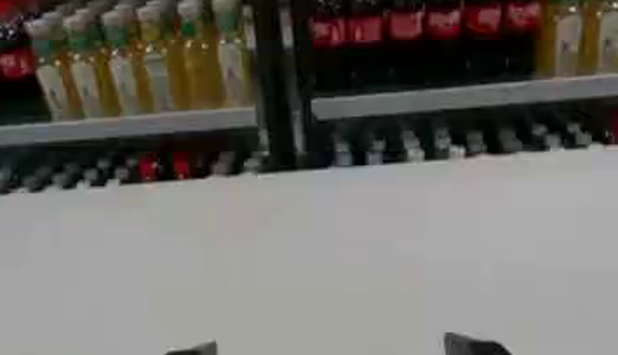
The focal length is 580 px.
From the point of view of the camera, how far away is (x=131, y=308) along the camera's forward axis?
1.439 ft

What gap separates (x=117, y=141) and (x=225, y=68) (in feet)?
1.464

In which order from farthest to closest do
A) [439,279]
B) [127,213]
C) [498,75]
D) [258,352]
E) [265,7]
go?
[498,75] > [265,7] > [127,213] > [439,279] > [258,352]

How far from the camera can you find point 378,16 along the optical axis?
1090 millimetres

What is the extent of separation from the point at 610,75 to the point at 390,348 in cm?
90.5

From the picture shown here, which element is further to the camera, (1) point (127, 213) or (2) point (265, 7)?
(2) point (265, 7)

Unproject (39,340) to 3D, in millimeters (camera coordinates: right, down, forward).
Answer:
(-196, 118, 412)

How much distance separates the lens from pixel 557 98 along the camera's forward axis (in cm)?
108.2

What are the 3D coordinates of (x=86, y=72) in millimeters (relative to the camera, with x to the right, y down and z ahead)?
(-433, -202, 1152)

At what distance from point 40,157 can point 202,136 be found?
417mm

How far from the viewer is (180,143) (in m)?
1.332

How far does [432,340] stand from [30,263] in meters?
0.367

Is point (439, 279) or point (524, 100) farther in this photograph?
point (524, 100)

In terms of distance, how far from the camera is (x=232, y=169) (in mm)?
1267

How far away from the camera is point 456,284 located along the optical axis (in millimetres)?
425

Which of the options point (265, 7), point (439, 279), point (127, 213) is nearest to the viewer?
point (439, 279)

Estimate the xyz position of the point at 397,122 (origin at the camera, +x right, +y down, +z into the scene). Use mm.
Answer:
(202, -122, 1324)

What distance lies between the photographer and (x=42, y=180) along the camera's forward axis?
131.4 cm

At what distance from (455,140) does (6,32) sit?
931 mm

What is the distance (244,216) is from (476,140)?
0.806 meters

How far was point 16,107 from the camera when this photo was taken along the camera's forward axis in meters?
1.203

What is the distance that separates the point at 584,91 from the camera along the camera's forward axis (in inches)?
42.21

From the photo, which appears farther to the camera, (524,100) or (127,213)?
(524,100)
